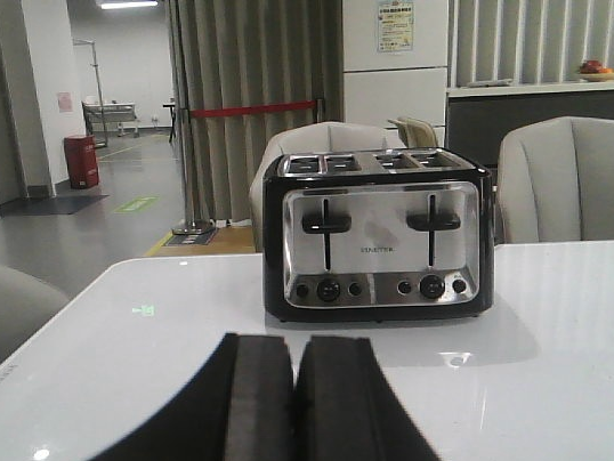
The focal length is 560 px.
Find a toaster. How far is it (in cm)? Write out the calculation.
Pixel: (379, 234)
Edge pixels: (264, 237), (492, 232)
Span in the image = sqrt((492 - 264)**2 + (237 - 232)**2) = 228 px
Real span ~ 25.3 cm
Distance = focal length * real span / span in the image = 560 * 25.3 / 228 = 62.1 cm
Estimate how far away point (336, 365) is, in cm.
10.2
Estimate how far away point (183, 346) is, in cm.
62.1
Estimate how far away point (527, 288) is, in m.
0.748
